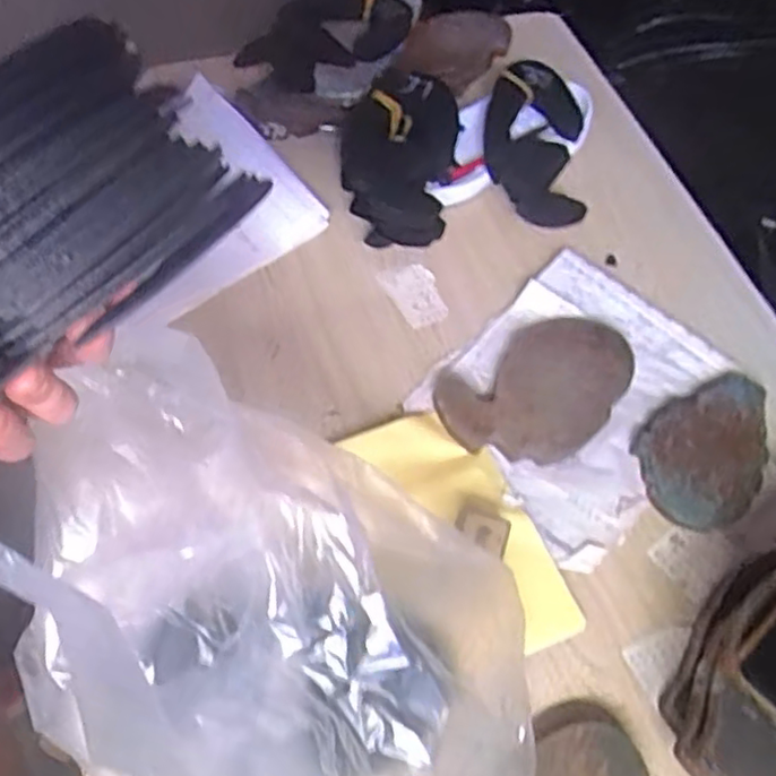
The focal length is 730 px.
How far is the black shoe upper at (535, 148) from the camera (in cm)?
73.4
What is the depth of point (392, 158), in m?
0.659
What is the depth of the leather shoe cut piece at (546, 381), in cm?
61.6
